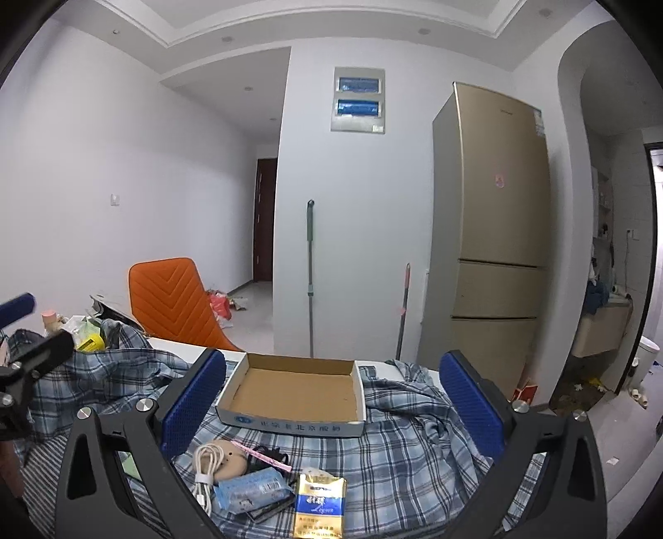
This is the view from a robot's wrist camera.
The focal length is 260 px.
For this image, is the camera closer to the blue plaid cloth near (406, 447) or not, when compared with the mop handle near (310, 277)? -> yes
Give me the range from the camera to the orange chair near (174, 306). (in cm) -> 94.0 centimeters
How far into the scene is the tall gold fridge near (497, 232), counting from the camera? (in cm) -> 90.5 centimeters
What's nearer the camera in this picture, the pink stick near (260, 456) or the shallow empty cardboard box near (293, 394)? -> the pink stick
Find the distance between the surface at (459, 81) and the camera. (in cm) -> 119.3 centimeters
which is deeper the surface at (192, 233) or the surface at (402, 322) -> the surface at (192, 233)
If I'm looking through this camera, how far away is the surface at (193, 273)? (in cm) -> 104.0 centimeters
Is it the surface at (119, 189) or the surface at (399, 413) that's farther from the camera? -> the surface at (119, 189)
